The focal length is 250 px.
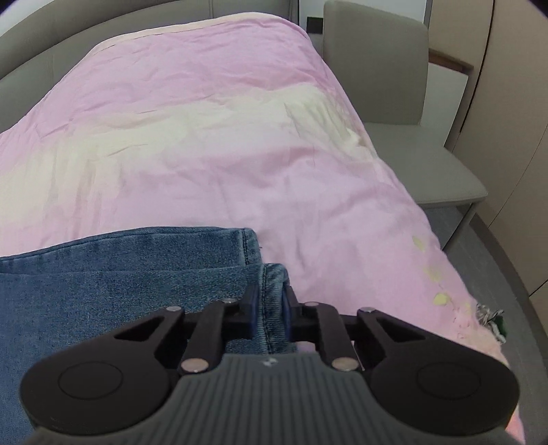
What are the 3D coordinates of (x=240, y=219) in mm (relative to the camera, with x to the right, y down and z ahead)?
(-33, -9, 250)

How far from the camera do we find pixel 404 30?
0.554 metres

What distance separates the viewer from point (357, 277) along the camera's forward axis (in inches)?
7.92

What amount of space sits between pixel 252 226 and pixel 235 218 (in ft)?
0.060

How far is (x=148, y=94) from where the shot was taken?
42.4cm

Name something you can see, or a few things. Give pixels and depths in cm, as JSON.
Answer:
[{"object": "pants", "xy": [120, 270], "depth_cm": 18.5}, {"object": "chair", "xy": [394, 86], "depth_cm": 69.0}]

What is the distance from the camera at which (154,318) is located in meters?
0.077

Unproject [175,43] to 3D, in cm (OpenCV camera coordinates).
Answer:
(-26.3, -48.9, 50.2)

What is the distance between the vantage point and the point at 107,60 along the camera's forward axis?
1.540ft

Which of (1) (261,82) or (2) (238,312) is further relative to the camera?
(1) (261,82)

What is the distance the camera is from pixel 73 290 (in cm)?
16.3

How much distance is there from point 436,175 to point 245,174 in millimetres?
578

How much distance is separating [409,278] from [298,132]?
222 millimetres

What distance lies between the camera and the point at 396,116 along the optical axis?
2.528 ft

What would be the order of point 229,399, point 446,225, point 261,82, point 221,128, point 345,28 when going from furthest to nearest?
point 446,225, point 345,28, point 261,82, point 221,128, point 229,399

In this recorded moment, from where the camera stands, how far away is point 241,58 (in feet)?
1.521

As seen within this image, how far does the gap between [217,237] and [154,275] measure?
0.186ft

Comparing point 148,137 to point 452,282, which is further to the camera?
point 148,137
